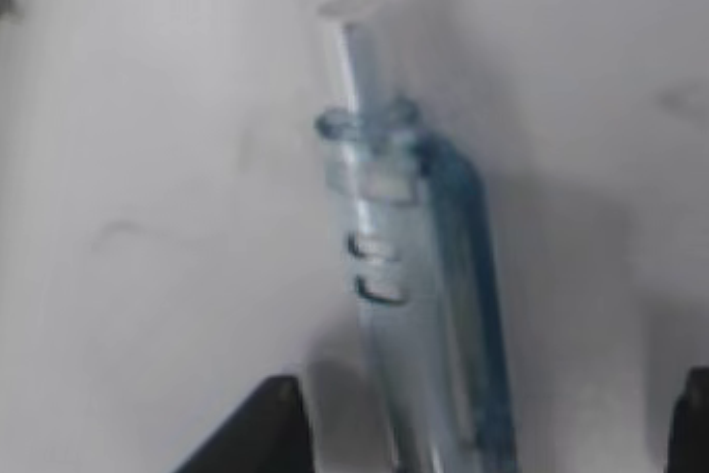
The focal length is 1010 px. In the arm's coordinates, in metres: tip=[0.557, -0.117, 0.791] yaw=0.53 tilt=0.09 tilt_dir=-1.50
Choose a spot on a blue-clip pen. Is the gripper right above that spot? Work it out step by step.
Blue-clip pen: at (430, 418)
Spot straight below the gripper: (483, 402)
Error right in the image ~ -0.006 m
Error up in the image ~ 0.004 m
Image right, in the arm's axes = (cos(yaw), sin(yaw)) = (cos(0.53), sin(0.53)) = (0.863, 0.506)
Image up, in the arm's axes = (-sin(yaw), cos(yaw)) = (-0.506, 0.863)
Move = error right * image right + error up * image up = -0.006 * (0.863, 0.506) + 0.004 * (-0.506, 0.863) = (-0.007, 0.000) m
New position = tip + move = (0.557, -0.117) + (-0.007, 0.000) = (0.550, -0.117) m
Distance to move = sqrt((-0.007)**2 + 0.000**2) = 0.007 m
Lined up (within 0.02 m)? 0.007 < 0.02, so yes
